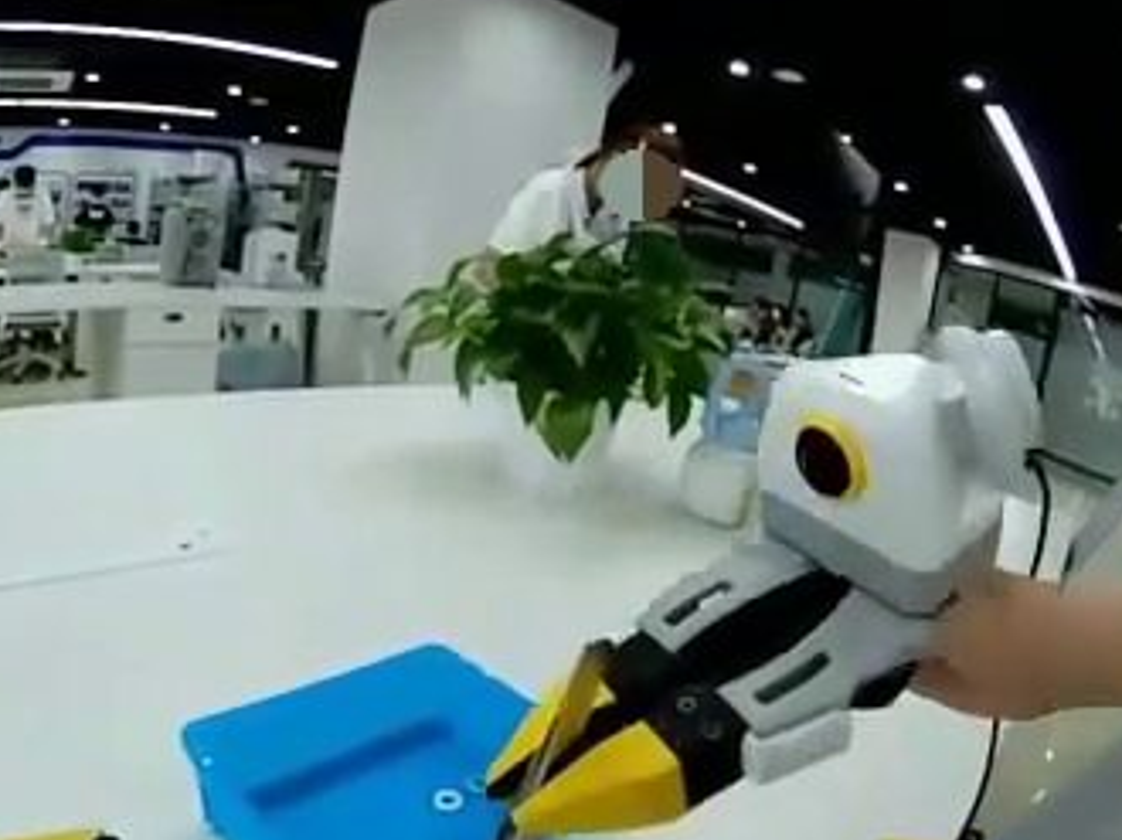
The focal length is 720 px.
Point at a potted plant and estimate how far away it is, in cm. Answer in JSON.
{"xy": [572, 324], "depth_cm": 72.3}
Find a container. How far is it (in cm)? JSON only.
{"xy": [338, 794], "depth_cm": 34.0}
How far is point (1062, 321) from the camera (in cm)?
398.6
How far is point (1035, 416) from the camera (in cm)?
16.4
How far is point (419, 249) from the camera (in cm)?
294.4
